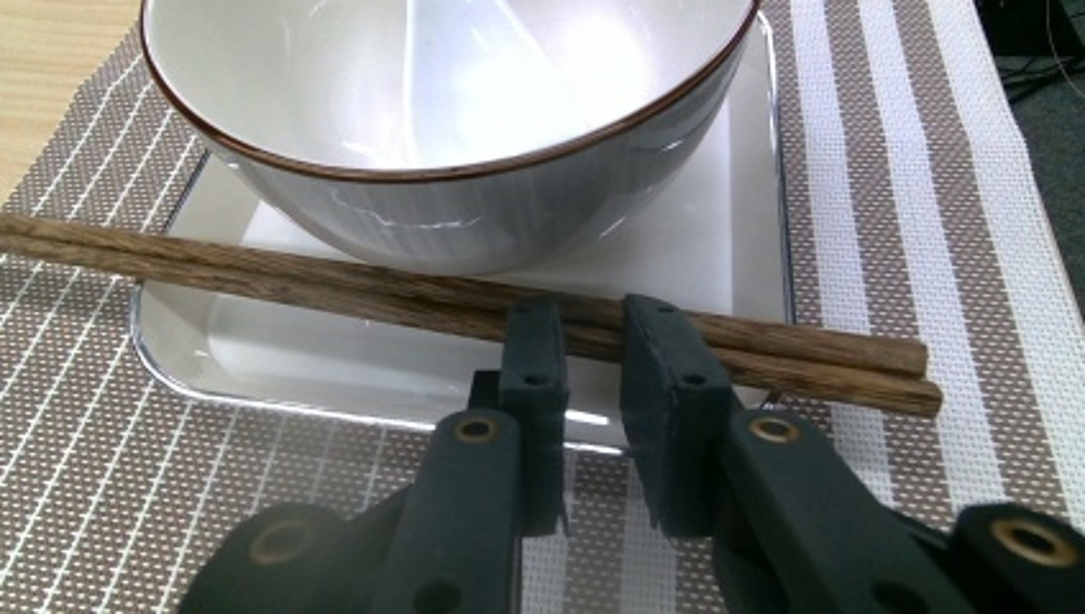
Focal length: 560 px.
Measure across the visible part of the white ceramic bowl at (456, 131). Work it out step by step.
Physical span: about 8.0 cm
Edges: (205, 136), (699, 136)
Apparent span = 699 - 205 = 494 px
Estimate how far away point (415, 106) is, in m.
0.135
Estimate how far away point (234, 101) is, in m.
0.114
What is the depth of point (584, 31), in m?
0.136
